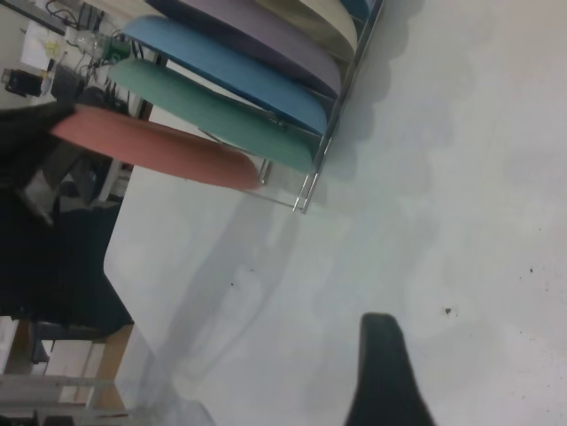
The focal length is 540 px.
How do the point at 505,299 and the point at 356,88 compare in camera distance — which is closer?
the point at 505,299

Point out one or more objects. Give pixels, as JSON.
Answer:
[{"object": "pink plate", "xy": [160, 146]}]

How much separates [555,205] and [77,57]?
2.132 meters

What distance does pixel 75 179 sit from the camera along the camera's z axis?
155.9 centimetres

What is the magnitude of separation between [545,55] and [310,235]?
0.830ft

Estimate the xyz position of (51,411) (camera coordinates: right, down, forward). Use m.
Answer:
(-0.662, 0.565, 1.587)

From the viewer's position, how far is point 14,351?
2785 mm

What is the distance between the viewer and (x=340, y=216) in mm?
499

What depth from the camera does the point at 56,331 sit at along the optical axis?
2658 millimetres

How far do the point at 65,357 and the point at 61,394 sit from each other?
1272mm

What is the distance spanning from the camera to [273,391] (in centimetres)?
52.5

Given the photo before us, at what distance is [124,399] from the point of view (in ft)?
5.352

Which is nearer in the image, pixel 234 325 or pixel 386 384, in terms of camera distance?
pixel 386 384

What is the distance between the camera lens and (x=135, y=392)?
157.6cm

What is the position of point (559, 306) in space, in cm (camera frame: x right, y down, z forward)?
(16.9, 5.3, 32.7)

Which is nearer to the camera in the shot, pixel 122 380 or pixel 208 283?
pixel 208 283

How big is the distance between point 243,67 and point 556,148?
0.713 feet

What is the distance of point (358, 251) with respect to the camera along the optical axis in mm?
471
